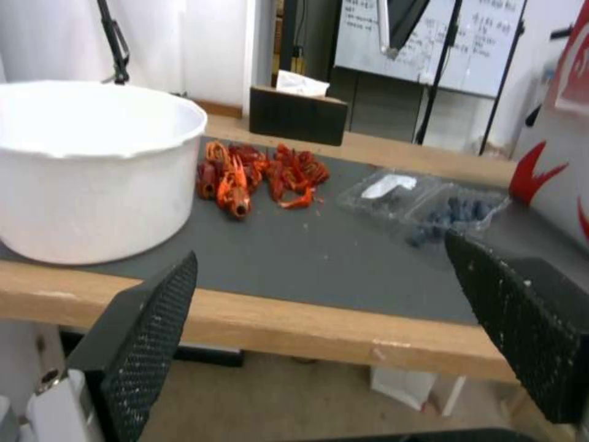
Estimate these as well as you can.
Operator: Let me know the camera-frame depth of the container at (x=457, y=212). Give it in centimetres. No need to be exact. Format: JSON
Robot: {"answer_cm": 44}
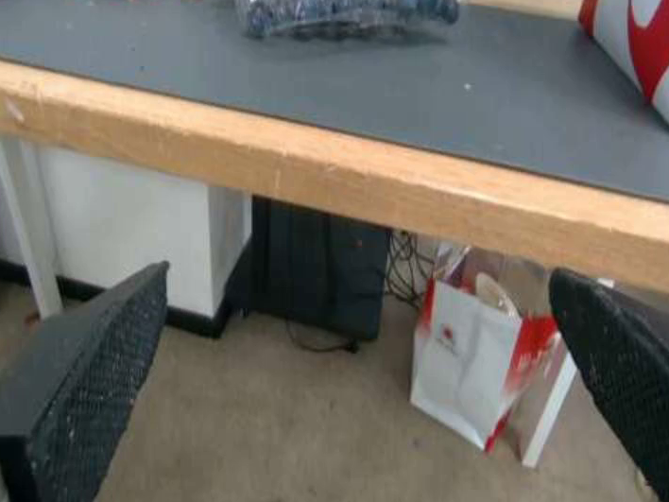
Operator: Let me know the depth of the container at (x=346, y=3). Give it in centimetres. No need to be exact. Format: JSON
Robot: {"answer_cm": 37}
